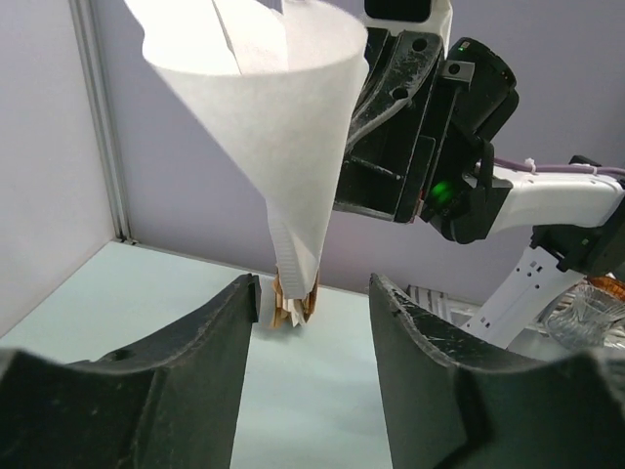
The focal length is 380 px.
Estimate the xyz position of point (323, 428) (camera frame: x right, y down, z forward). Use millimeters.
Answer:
(12, 303, 602)

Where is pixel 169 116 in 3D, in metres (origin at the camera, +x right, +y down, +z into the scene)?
(-0.306, -0.252, 0.793)

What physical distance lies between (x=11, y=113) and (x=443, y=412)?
781 millimetres

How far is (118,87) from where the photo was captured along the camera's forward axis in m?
0.778

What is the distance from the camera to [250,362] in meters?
0.686

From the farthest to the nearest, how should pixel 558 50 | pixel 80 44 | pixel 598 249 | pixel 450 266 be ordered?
pixel 450 266 → pixel 80 44 → pixel 558 50 → pixel 598 249

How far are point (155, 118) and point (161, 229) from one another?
282 millimetres

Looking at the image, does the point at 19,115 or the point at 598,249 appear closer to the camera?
the point at 598,249

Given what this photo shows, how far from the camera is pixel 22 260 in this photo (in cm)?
68.1

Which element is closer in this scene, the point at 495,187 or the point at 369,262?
the point at 495,187

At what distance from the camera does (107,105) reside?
795 millimetres

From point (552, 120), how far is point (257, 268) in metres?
0.704

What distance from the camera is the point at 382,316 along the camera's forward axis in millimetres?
120

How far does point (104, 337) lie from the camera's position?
2.249 ft

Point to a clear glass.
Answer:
(586,315)

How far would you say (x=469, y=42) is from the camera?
266mm

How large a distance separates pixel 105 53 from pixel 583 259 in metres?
0.879

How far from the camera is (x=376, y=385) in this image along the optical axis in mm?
681
